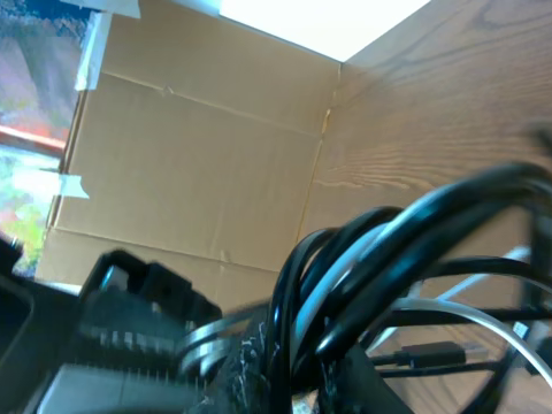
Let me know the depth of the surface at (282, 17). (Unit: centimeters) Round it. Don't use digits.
Eighty-eight centimetres
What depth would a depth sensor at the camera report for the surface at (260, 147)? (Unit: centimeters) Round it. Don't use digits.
Ninety-seven centimetres
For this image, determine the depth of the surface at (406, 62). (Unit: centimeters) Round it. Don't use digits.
Sixty-eight centimetres
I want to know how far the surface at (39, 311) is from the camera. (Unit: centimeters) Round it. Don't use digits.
Fifteen centimetres
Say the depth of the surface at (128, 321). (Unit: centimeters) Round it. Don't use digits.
Fifteen centimetres
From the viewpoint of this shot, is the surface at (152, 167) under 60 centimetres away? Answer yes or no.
No
